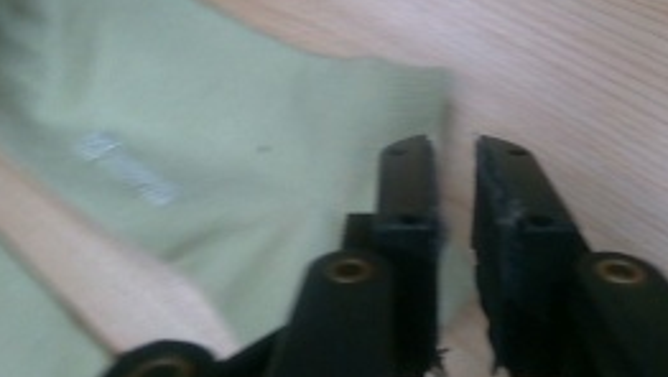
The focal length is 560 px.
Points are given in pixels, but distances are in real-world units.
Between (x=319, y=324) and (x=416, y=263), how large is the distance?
0.019 meters

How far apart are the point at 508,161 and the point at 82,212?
0.141m

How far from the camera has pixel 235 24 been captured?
0.592ft

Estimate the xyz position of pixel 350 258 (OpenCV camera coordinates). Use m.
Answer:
(0.002, 0.009, 0.076)

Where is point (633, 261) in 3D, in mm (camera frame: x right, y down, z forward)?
(39, 10, 69)

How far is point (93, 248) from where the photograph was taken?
0.585ft

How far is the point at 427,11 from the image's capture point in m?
0.165

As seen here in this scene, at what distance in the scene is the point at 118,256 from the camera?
17.6cm

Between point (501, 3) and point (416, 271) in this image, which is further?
point (501, 3)

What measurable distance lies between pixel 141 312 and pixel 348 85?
0.090 metres

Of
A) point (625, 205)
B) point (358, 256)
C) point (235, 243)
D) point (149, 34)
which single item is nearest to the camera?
point (358, 256)

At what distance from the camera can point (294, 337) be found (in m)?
0.062

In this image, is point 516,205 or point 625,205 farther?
point 625,205

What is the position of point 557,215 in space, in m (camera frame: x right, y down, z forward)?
(0.031, 0.004, 0.074)

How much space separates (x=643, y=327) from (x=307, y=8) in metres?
0.144

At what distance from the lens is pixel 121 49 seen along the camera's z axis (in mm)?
190

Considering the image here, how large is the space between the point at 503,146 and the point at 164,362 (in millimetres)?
63

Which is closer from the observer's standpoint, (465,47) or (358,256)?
(358,256)

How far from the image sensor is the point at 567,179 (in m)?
0.146

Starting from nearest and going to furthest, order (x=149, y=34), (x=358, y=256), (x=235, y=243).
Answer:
(x=358, y=256) < (x=235, y=243) < (x=149, y=34)

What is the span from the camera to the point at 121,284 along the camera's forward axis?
0.569 feet

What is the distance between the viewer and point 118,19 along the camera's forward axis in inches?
7.56

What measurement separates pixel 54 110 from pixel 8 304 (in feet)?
0.203
